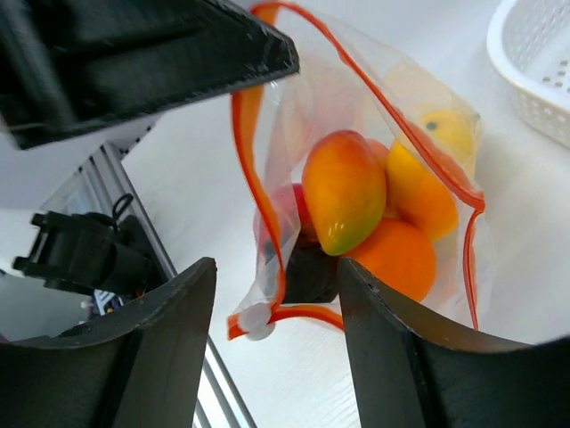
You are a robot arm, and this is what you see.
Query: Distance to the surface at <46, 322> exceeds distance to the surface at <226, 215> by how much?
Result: Approximately 9.3 centimeters
